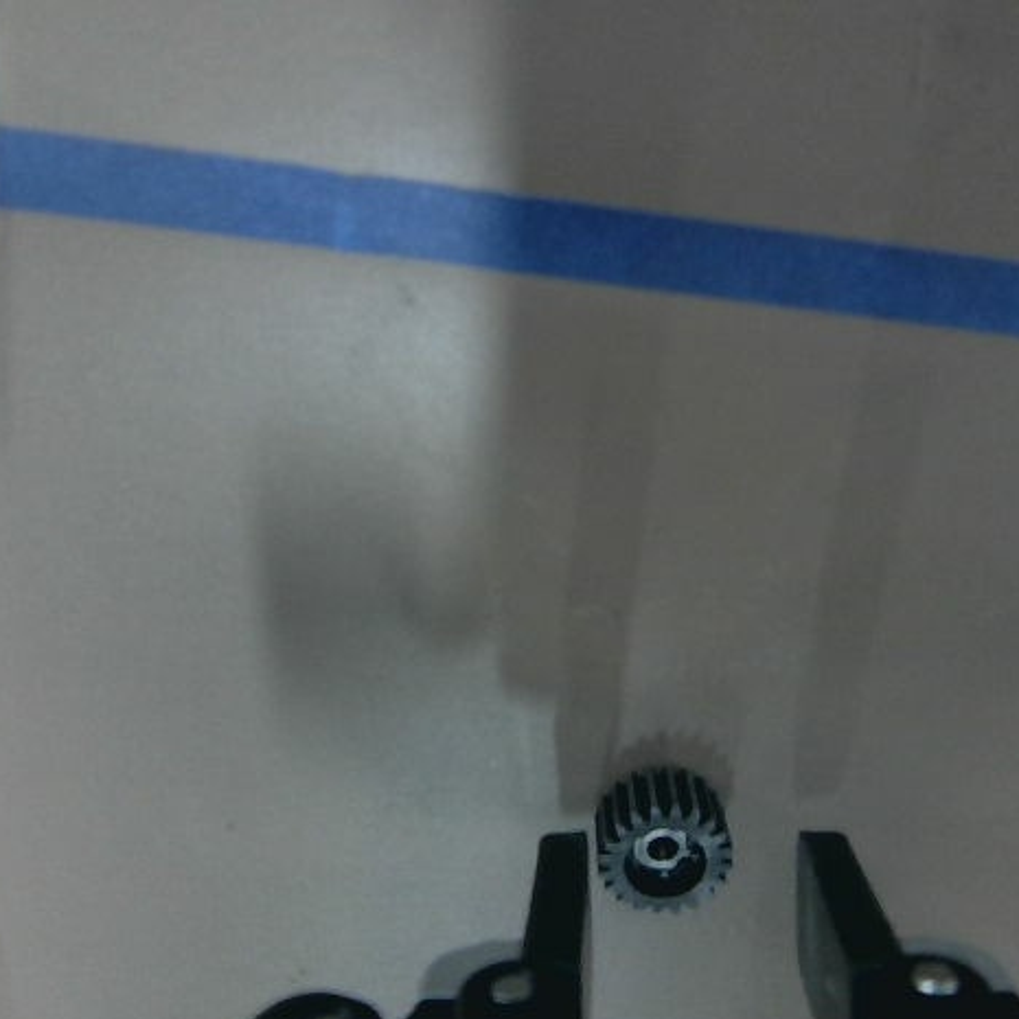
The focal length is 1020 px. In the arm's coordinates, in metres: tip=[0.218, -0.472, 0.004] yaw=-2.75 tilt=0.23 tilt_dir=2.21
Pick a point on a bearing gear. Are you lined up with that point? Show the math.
Bearing gear: pixel (662, 844)
Where the gripper would land: (689, 884)
Offset right in the image ≈ -0.003 m
Offset up in the image ≈ 0.005 m
Image right, in the arm's axes = (cos(yaw), sin(yaw)) = (cos(-2.75), sin(-2.75)) = (-0.924, -0.382)
Image up, in the arm's axes = (-sin(yaw), cos(yaw)) = (0.382, -0.924)
Move = offset right × image right + offset up × image up = -0.003 × (-0.924, -0.382) + 0.005 × (0.382, -0.924) = (0.005, -0.003) m
Goal = tip + move = (0.218, -0.472) + (0.005, -0.003) = (0.223, -0.475) m
Distance to move = √(0.005² + (-0.003)²) = 0.006 m
Lined up (within 0.02 m)? 0.006 < 0.02, so yes
